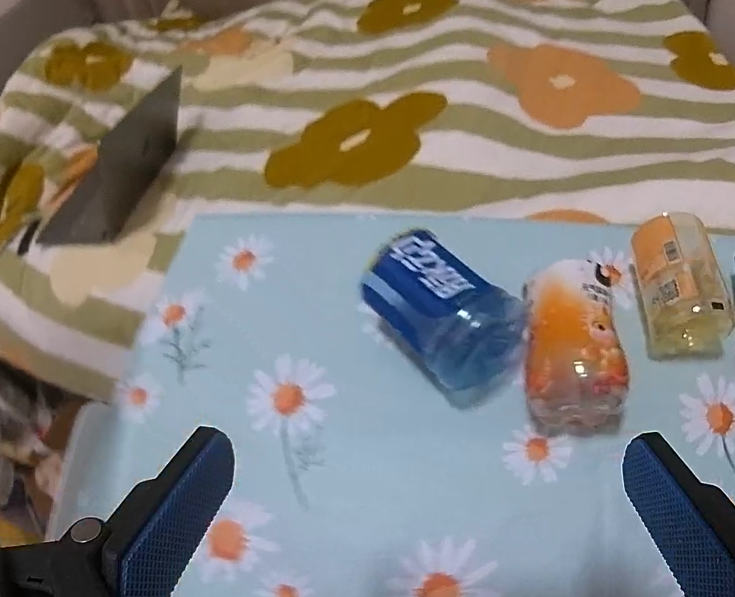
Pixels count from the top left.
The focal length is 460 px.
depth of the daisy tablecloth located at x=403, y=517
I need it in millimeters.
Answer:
About 243 mm.
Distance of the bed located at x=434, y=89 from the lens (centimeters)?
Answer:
It's 71.7 cm away.
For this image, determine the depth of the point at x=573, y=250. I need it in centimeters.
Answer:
That's 32.0 cm.
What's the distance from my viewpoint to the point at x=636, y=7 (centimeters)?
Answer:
The point at x=636, y=7 sits about 85.1 cm away.
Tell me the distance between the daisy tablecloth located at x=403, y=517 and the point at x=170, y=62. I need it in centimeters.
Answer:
Just about 111.8 cm.
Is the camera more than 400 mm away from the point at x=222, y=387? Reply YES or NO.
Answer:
NO
